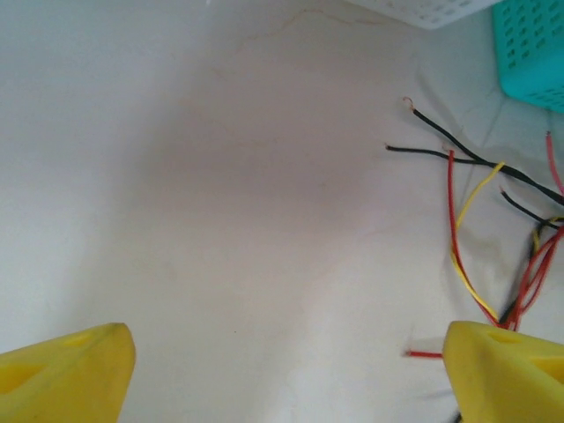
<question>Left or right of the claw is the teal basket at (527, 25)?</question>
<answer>right</answer>
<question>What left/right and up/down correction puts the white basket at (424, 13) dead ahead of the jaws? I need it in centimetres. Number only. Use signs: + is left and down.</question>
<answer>[-10.1, -9.4]</answer>
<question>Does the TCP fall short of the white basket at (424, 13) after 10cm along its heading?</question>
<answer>yes</answer>
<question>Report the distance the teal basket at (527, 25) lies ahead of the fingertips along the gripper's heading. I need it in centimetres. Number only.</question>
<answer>24.9</answer>
